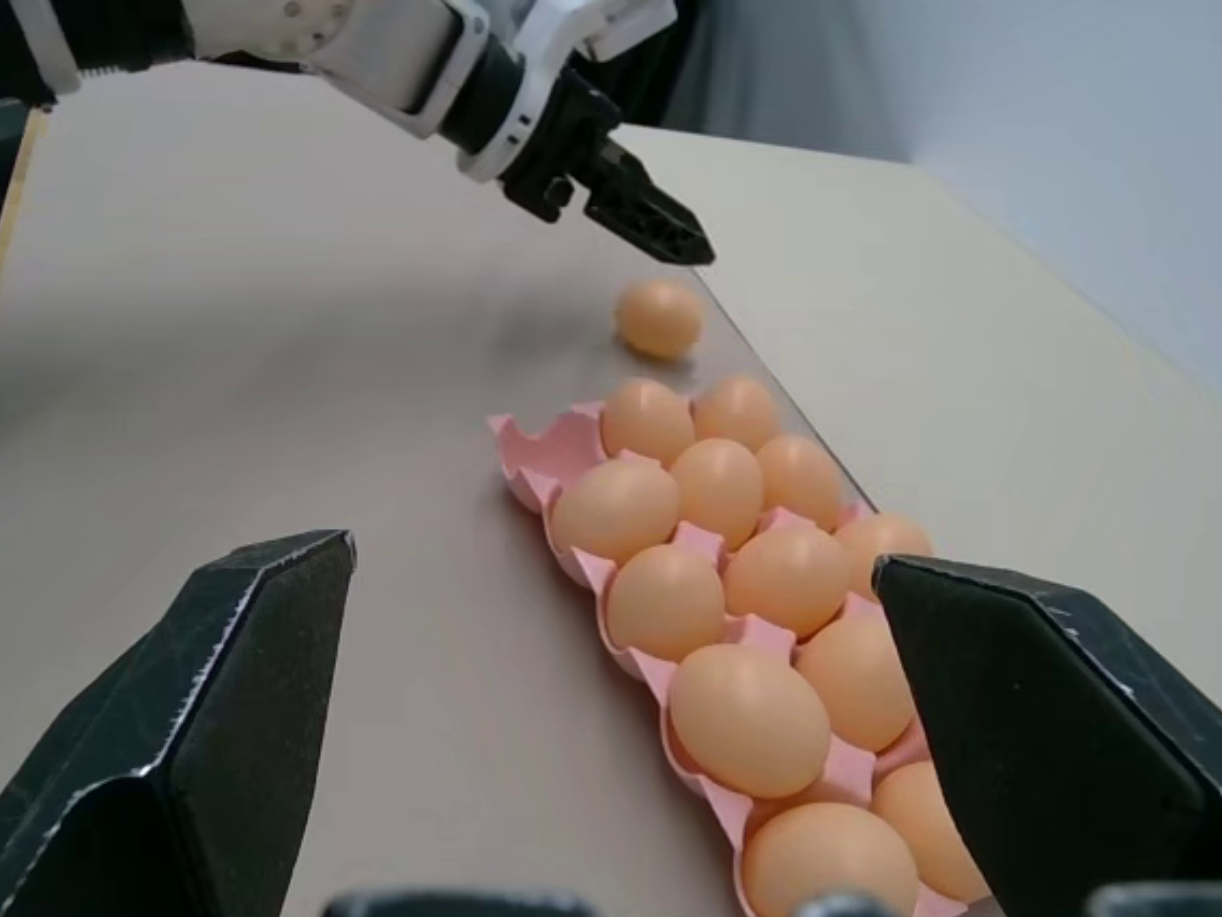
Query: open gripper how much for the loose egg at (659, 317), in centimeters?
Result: 5.0cm
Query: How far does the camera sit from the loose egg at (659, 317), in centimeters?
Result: 45.5cm
